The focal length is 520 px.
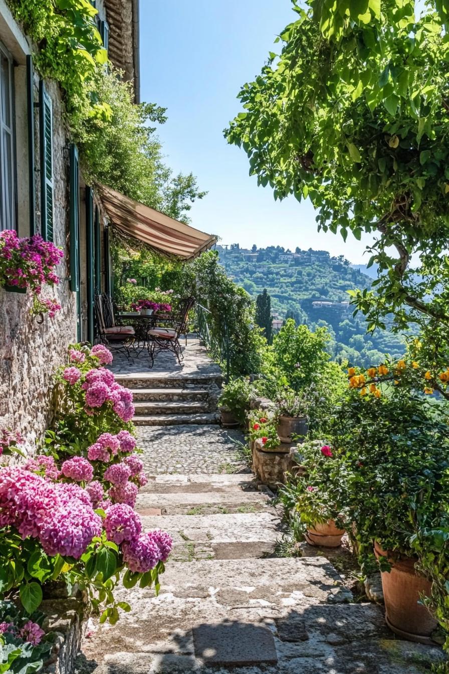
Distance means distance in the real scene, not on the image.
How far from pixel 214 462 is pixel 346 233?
11.3 feet

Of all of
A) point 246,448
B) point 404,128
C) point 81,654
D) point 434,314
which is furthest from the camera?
point 246,448

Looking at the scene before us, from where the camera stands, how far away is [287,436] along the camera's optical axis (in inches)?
214

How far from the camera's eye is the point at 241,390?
7535mm

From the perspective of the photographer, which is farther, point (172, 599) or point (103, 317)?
point (103, 317)

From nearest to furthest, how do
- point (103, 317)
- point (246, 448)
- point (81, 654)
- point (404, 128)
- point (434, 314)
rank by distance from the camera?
1. point (81, 654)
2. point (404, 128)
3. point (434, 314)
4. point (246, 448)
5. point (103, 317)

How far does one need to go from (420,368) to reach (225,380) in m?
5.16

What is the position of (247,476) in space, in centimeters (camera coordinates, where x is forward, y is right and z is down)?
(561, 25, 150)

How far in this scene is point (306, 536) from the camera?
3.70m

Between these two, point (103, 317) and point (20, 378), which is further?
point (103, 317)

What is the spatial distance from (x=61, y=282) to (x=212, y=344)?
6612mm

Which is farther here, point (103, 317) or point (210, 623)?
point (103, 317)

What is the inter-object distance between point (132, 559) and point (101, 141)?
4.84 metres

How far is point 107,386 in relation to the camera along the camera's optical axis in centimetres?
387

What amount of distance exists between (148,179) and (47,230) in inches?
270

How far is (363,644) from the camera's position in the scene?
7.60ft

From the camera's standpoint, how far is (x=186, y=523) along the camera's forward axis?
3.98 meters

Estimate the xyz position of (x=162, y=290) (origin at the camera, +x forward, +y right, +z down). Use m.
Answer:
(18.58, -2.22, -1.65)

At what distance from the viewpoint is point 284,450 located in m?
5.41

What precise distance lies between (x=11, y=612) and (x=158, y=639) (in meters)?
0.71

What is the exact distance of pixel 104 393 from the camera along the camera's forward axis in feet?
12.3

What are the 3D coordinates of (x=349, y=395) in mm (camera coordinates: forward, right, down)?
(3502, 837, 396)

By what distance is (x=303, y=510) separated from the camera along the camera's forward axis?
3.59 m
